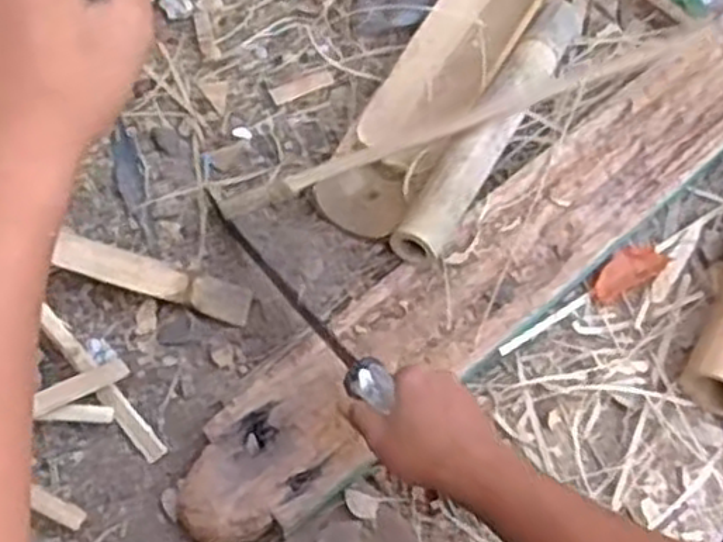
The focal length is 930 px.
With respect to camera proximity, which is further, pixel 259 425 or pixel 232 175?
pixel 232 175

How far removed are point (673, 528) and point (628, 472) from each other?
5.7 centimetres

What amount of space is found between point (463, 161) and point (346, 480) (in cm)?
30.1

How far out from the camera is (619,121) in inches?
35.49

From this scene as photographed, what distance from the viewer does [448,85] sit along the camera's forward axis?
90.9 centimetres

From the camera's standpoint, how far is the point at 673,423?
0.805 meters

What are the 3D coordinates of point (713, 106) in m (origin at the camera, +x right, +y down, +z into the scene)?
(0.344, -0.161, 0.916)

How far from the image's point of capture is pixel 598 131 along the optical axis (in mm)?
897

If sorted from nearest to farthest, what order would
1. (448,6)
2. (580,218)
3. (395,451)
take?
(395,451) → (580,218) → (448,6)

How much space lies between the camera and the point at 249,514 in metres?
0.721

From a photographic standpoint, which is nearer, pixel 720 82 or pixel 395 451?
pixel 395 451

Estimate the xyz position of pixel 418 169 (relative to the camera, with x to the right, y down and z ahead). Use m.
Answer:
(0.053, -0.094, 0.865)

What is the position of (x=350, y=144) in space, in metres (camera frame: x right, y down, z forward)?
(-0.010, -0.119, 0.877)

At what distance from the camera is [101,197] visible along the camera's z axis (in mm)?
879

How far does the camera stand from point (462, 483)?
543 millimetres

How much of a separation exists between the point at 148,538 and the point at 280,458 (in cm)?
12.8

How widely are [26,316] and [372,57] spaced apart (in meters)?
0.682

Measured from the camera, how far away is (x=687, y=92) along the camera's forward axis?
920 millimetres

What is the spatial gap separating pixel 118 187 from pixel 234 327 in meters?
0.184

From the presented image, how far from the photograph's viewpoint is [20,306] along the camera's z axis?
0.318 m

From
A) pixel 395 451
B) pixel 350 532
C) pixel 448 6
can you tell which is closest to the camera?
pixel 395 451

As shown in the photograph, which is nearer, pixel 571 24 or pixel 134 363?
pixel 134 363

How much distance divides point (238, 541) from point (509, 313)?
0.300 metres
